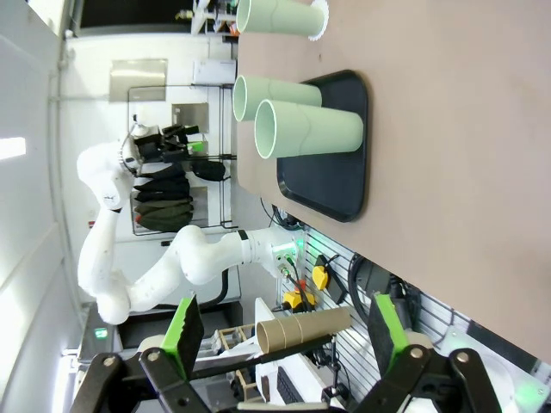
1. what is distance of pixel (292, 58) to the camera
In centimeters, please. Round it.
67 cm
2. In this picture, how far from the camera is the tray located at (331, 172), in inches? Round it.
22 in
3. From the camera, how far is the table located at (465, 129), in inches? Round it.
12 in
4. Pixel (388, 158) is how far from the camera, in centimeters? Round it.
43 cm
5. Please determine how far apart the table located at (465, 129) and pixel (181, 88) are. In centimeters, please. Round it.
423 cm
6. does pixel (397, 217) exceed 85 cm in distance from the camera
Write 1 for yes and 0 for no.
0
